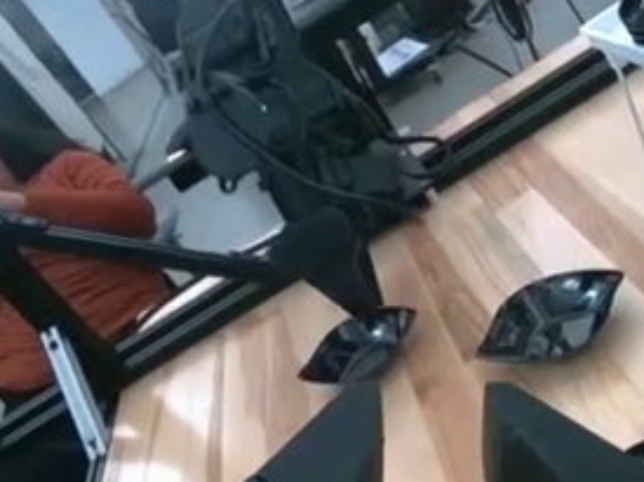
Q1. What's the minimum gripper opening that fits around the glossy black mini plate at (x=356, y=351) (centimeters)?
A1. 8.5cm wide.

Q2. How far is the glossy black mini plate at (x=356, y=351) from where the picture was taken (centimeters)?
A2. That's 60.1cm.

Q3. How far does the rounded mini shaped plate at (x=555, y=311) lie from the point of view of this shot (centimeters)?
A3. It's 50.7cm away.

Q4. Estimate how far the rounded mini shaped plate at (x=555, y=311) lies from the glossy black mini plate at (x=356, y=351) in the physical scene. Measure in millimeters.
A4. approx 167mm

